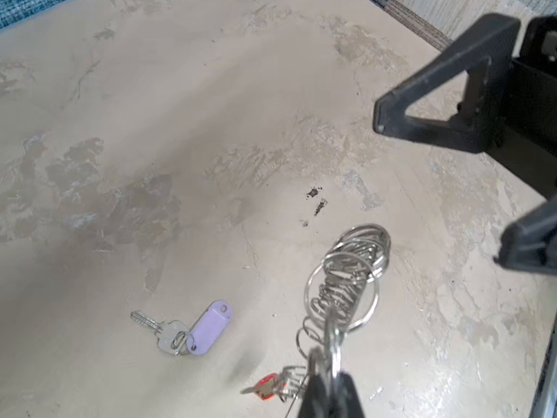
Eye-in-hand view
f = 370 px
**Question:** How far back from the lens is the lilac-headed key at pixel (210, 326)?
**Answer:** Depth: 35.5cm.

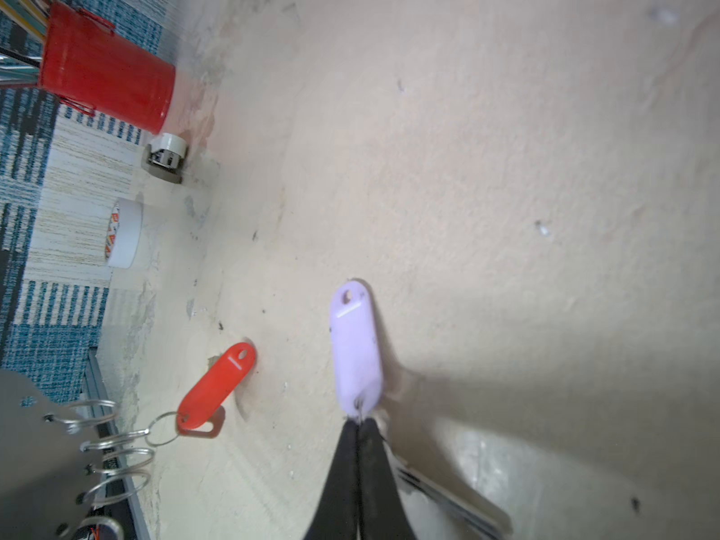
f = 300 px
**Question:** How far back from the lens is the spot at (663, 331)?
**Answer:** Depth: 6.7cm.

